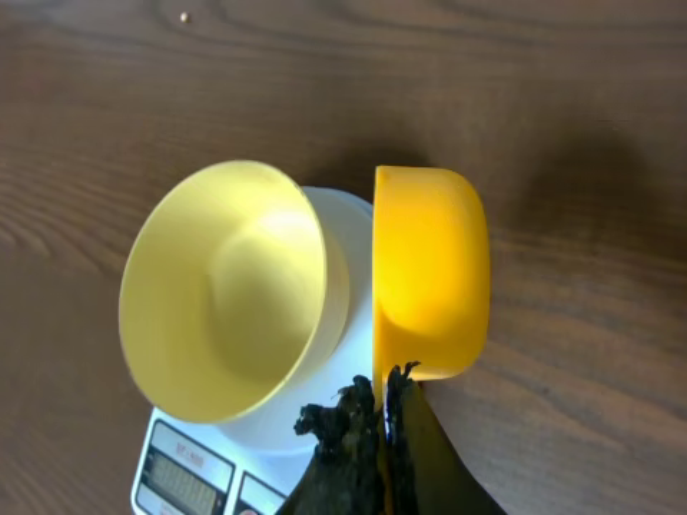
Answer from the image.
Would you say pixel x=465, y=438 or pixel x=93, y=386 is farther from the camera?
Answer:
pixel x=93, y=386
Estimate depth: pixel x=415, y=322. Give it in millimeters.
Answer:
117 mm
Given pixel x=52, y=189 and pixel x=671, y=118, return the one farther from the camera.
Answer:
pixel x=52, y=189
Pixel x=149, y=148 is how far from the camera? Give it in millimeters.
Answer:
392 mm
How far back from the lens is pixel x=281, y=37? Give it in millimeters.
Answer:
353 mm
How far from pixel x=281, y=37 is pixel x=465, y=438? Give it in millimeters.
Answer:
306 mm
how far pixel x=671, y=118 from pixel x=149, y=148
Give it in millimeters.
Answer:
366 mm
